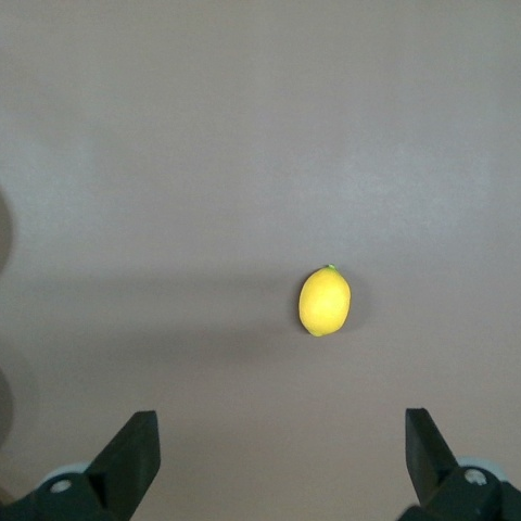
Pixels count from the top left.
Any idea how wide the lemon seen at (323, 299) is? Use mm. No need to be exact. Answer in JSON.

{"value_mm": 62}

